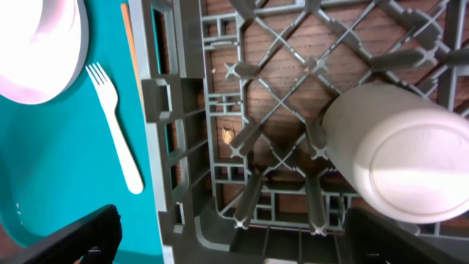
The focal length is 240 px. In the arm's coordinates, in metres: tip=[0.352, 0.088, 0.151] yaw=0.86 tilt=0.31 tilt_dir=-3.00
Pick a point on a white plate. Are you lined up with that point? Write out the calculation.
White plate: at (39, 72)
Spot straight below the gripper: (268, 134)
Offset right in the picture ≈ -0.288 m
Offset up in the picture ≈ 0.061 m
Picture right, in the arm's axes = (cos(yaw), sin(yaw)) = (cos(0.86), sin(0.86)) = (0.652, 0.758)
Picture up, in the arm's axes = (-sin(yaw), cos(yaw)) = (-0.758, 0.652)
Move = offset right * picture right + offset up * picture up = -0.288 * (0.652, 0.758) + 0.061 * (-0.758, 0.652) = (-0.234, -0.179) m
New position = tip + move = (0.352, 0.088) + (-0.234, -0.179) = (0.118, -0.091) m
Distance to move = sqrt((-0.234)^2 + (-0.179)^2) = 0.295 m
Lined up (within 0.02 m)? 0.295 >= 0.02, so no
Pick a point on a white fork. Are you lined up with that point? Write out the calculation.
White fork: at (103, 84)
Spot straight below the gripper: (268, 134)
Offset right in the picture ≈ -0.192 m
Offset up in the picture ≈ 0.046 m
Picture right, in the arm's axes = (cos(yaw), sin(yaw)) = (cos(0.86), sin(0.86)) = (0.652, 0.758)
Picture up, in the arm's axes = (-sin(yaw), cos(yaw)) = (-0.758, 0.652)
Move = offset right * picture right + offset up * picture up = -0.192 * (0.652, 0.758) + 0.046 * (-0.758, 0.652) = (-0.160, -0.116) m
New position = tip + move = (0.352, 0.088) + (-0.160, -0.116) = (0.192, -0.028) m
Distance to move = sqrt((-0.160)^2 + (-0.116)^2) = 0.198 m
Lined up (within 0.02 m)? 0.198 >= 0.02, so no
